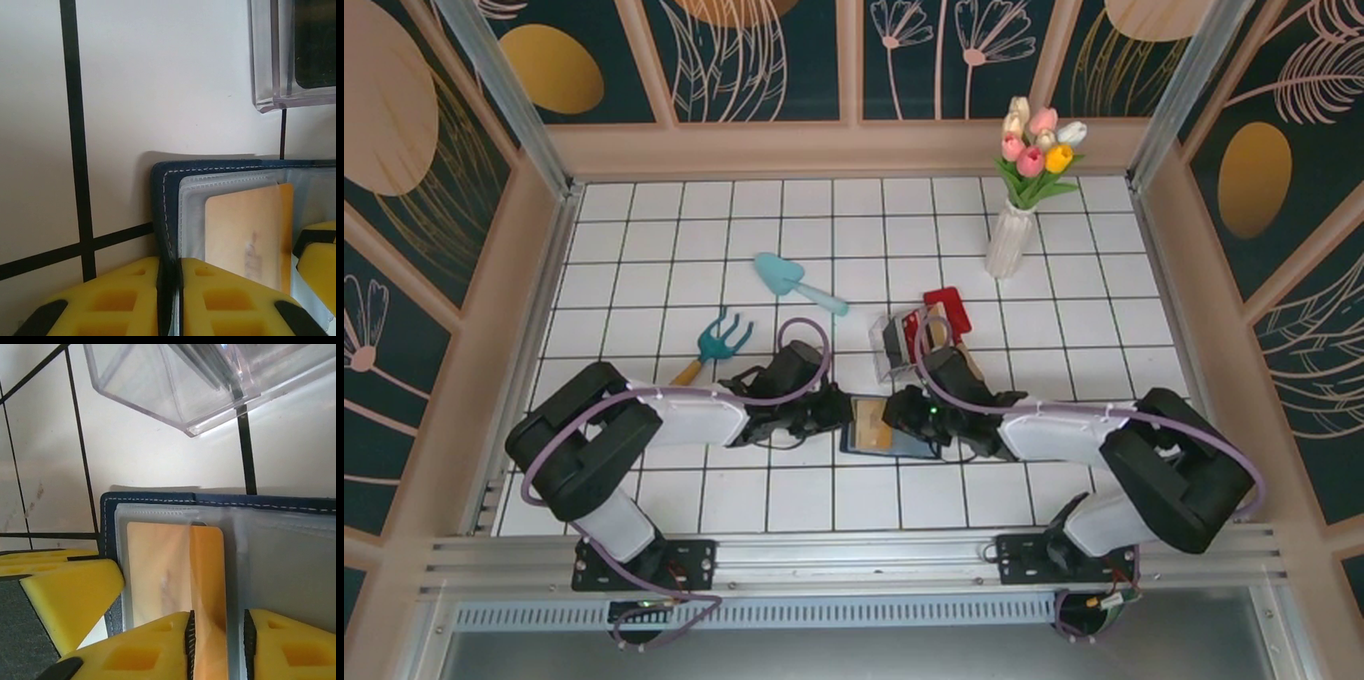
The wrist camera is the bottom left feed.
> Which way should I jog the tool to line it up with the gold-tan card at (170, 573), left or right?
Left.
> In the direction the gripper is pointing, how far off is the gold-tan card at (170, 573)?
2.6 cm.
